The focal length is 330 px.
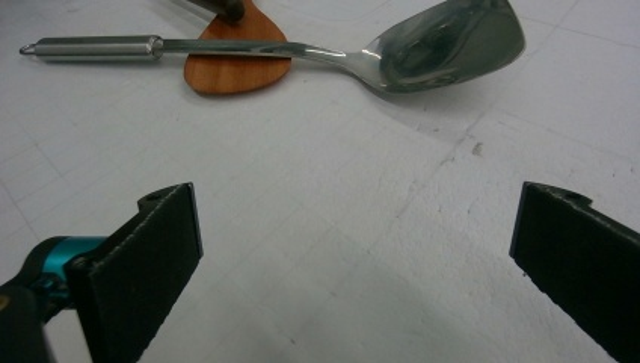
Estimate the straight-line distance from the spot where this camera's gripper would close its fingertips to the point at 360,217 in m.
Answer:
0.043

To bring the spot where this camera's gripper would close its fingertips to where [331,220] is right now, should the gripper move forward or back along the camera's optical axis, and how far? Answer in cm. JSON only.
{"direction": "forward", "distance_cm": 4.1}

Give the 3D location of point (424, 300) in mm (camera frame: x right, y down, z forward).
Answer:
(41, 46, 128)

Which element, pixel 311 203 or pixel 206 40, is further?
pixel 206 40

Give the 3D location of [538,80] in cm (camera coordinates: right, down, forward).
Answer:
(14.1, -6.5, 20.9)

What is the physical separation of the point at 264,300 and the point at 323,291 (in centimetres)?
2.4

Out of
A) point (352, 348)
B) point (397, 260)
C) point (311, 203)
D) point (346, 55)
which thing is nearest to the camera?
point (352, 348)

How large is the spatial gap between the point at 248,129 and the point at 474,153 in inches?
5.04

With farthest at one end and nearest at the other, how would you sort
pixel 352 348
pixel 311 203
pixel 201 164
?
pixel 201 164, pixel 311 203, pixel 352 348

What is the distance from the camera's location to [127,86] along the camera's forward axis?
0.231m

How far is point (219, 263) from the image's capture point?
14.2cm

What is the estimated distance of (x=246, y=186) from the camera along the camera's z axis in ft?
0.552

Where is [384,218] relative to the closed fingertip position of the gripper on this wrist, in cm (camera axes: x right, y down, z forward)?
(2.1, 0.9, 3.9)

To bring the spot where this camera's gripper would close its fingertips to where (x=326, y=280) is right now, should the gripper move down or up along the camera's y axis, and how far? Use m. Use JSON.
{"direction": "down", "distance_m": 0.033}

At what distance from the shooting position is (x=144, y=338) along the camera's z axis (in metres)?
0.067

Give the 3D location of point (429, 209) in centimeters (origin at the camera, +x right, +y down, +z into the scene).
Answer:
(5.2, 1.3, 15.3)

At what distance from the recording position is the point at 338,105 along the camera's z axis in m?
0.205

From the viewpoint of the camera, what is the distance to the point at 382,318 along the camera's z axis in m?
0.124

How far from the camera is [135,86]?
0.230 metres

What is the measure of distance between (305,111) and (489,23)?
0.356 feet

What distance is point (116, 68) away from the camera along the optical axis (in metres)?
0.247

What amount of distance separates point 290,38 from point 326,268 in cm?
19.6

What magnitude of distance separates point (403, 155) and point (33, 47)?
29.5 cm

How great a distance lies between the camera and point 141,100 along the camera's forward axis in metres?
0.220

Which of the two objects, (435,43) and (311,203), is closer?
(311,203)
